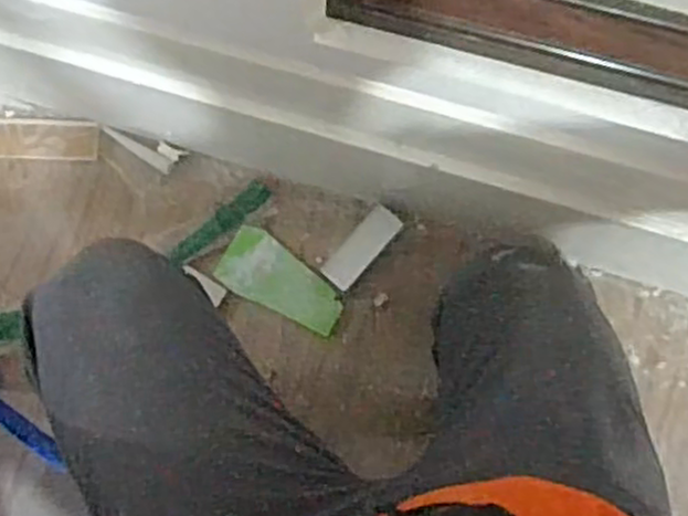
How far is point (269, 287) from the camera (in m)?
0.926
